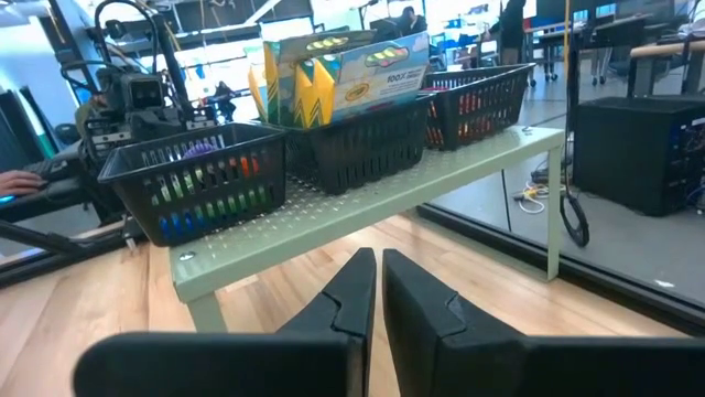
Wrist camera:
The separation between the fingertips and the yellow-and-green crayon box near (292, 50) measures 18.6 cm.
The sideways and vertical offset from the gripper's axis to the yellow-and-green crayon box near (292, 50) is 4.9 cm to the left and 6.6 cm up.
